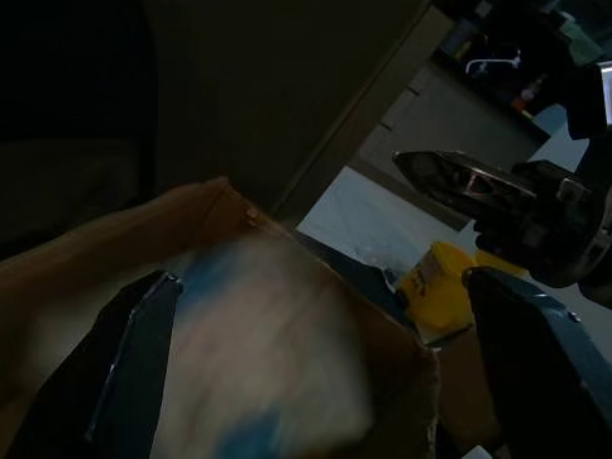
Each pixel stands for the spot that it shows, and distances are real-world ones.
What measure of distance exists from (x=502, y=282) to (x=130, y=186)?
20.66 inches

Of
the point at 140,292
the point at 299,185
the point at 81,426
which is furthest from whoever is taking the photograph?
the point at 299,185

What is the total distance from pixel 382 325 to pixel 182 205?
8.81 inches

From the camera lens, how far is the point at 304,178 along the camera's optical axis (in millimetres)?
800

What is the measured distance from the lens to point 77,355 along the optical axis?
0.251 feet

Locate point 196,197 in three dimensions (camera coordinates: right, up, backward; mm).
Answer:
(-107, 31, -497)

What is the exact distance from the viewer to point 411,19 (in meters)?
0.691

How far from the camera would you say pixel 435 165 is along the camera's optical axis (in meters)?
0.265

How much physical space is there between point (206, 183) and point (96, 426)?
0.462 meters

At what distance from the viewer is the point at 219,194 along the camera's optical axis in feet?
1.753

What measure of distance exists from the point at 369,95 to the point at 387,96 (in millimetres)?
28

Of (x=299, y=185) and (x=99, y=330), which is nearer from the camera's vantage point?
(x=99, y=330)

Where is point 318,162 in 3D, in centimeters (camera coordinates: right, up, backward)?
(1.8, 10.3, -78.9)

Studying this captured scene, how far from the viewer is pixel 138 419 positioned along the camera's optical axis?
0.261ft

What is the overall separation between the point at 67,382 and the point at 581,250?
0.826 ft

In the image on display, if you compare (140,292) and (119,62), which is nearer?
(140,292)

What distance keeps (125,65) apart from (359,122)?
0.367 meters

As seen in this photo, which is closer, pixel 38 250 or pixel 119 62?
pixel 38 250

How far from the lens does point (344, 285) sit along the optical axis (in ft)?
1.666

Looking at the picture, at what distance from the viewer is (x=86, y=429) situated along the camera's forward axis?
6.5cm

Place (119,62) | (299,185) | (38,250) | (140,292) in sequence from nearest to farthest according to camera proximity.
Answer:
(140,292)
(38,250)
(119,62)
(299,185)

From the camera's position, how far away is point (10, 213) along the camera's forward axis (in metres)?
0.793

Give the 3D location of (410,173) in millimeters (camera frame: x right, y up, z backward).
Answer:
(55, 30, -274)
